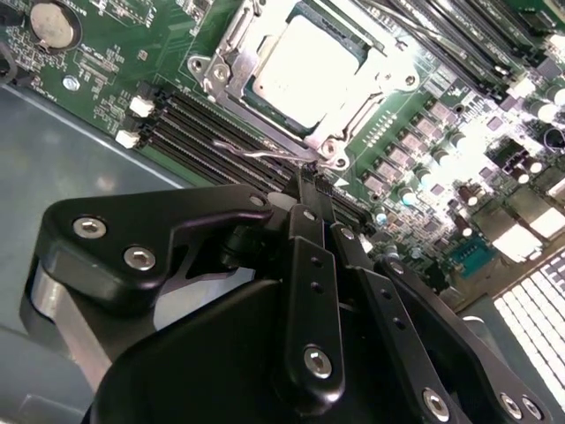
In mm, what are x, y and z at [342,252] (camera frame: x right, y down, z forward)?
(20, 14, 113)

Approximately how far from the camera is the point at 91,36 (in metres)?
0.17

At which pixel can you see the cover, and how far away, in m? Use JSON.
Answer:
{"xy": [226, 65], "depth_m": 0.173}

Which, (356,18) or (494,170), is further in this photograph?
(494,170)

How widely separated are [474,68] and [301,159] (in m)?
0.10

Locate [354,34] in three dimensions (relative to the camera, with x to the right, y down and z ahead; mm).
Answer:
(35, -84, 166)

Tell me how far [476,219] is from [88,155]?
0.23 m

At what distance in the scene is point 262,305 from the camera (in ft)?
0.27

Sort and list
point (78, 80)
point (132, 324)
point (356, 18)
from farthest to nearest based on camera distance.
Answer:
point (78, 80) > point (356, 18) > point (132, 324)

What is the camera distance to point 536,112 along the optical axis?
0.18 meters

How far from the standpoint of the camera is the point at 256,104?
7.29 inches

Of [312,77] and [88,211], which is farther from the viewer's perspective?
[312,77]

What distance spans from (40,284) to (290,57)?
0.465 feet

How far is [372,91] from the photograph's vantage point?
179 millimetres

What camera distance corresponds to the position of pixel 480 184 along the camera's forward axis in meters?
0.21

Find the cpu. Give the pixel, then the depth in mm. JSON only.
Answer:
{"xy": [305, 65], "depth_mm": 169}

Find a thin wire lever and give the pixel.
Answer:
(265,152)

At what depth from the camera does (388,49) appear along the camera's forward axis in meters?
0.17

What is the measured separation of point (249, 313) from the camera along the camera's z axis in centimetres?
7.7

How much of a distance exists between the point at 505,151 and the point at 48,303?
0.22m
